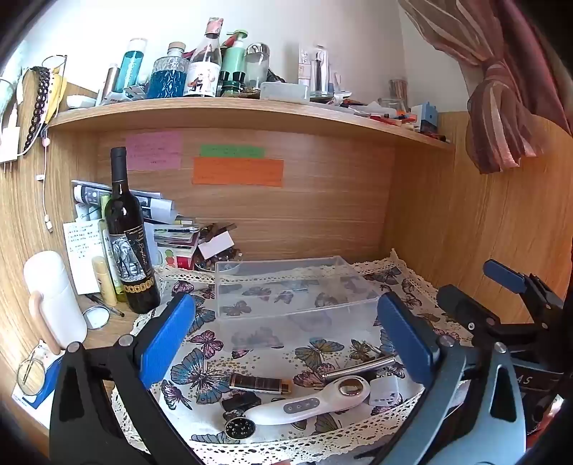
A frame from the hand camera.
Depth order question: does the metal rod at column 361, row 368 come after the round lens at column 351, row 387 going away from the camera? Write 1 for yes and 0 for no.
1

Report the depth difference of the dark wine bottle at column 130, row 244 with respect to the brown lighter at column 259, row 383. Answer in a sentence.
Along the optical axis, the dark wine bottle at column 130, row 244 is offset behind the brown lighter at column 259, row 383 by 5.8 centimetres.

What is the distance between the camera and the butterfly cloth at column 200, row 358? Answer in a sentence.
The camera sees the butterfly cloth at column 200, row 358 at a depth of 25.3 centimetres.

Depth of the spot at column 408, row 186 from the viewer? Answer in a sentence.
The distance from the camera to the spot at column 408, row 186 is 49.8 centimetres.

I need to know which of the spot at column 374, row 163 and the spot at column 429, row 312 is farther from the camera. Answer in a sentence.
Between the spot at column 374, row 163 and the spot at column 429, row 312, the one lying at greater depth is the spot at column 374, row 163.

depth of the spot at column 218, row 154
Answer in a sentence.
Seen from the camera, the spot at column 218, row 154 lies at a depth of 44.5 centimetres.

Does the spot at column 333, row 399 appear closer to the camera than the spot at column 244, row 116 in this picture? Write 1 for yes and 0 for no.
1

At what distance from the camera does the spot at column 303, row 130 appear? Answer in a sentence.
Measured from the camera, the spot at column 303, row 130 is 41.8 centimetres away.

